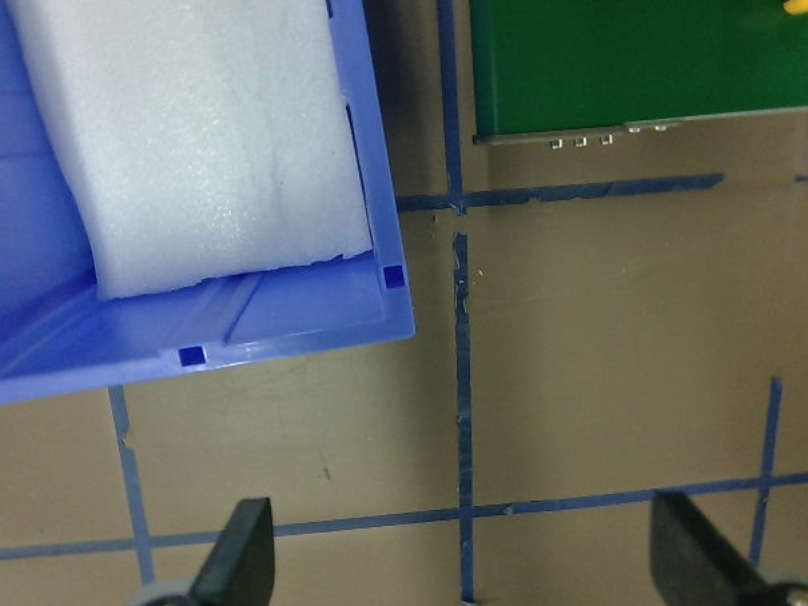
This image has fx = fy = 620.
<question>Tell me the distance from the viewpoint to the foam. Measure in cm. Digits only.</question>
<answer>34.7</answer>
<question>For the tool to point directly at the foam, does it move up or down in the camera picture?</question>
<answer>up</answer>
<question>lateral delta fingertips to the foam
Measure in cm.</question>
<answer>13.7 left</answer>
